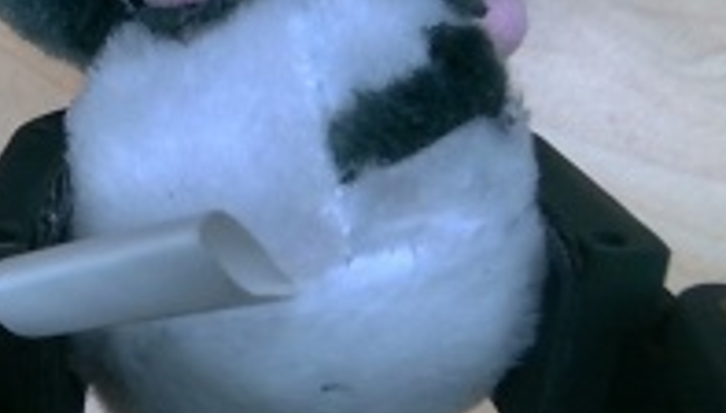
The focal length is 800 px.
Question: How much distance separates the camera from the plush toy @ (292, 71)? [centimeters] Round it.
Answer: 6 cm

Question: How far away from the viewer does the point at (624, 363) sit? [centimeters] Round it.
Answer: 8 cm

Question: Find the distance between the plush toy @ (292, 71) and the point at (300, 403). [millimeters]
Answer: 26 mm

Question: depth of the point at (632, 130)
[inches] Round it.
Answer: 10 in

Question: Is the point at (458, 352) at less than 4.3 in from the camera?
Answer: yes

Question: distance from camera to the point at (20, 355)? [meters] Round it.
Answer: 0.07 m

